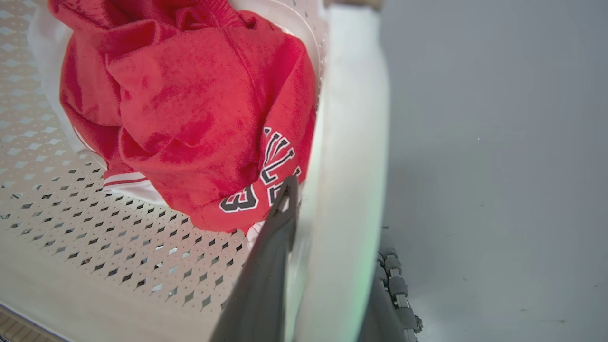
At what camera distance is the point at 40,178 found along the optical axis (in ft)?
0.70

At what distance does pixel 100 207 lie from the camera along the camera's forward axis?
22.6 centimetres
